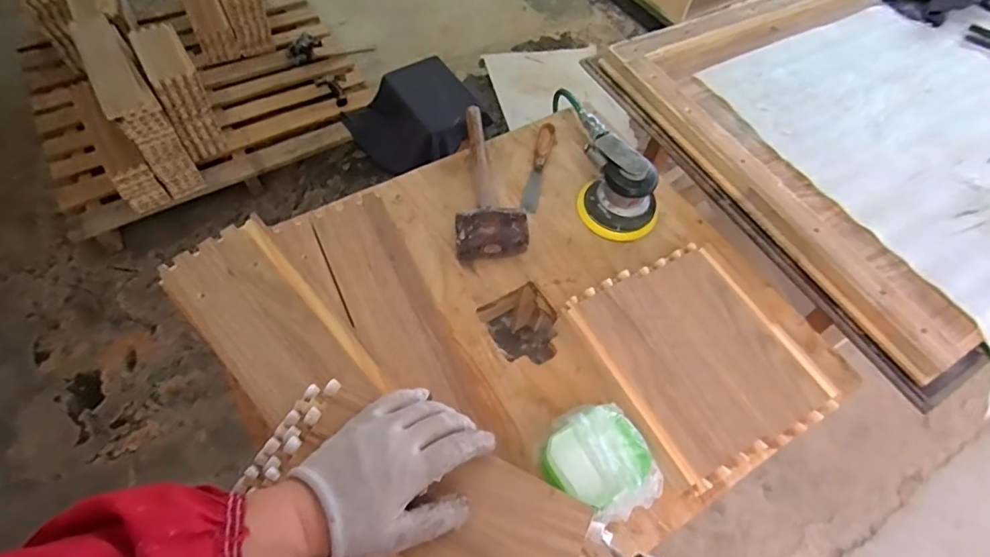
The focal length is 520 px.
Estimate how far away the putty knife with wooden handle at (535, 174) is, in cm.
78.3
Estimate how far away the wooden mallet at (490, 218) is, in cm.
73.6
